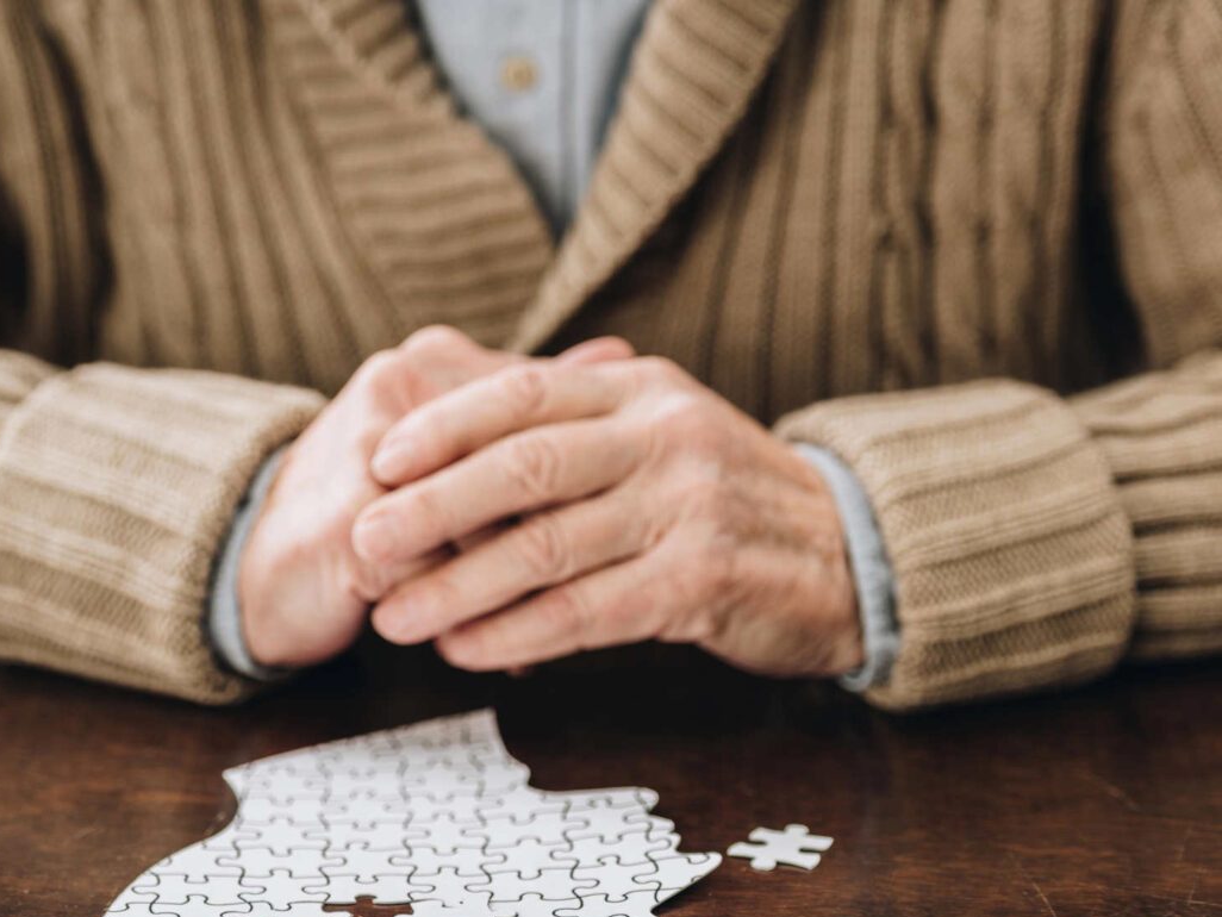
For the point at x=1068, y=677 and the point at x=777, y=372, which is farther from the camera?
The point at x=777, y=372

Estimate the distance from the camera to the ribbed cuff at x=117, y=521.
0.813 m

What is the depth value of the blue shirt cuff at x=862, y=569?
0.789 m

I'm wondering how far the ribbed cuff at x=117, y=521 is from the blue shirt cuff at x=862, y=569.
0.239 m

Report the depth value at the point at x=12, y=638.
0.835 m

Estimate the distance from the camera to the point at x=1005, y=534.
0.790 m

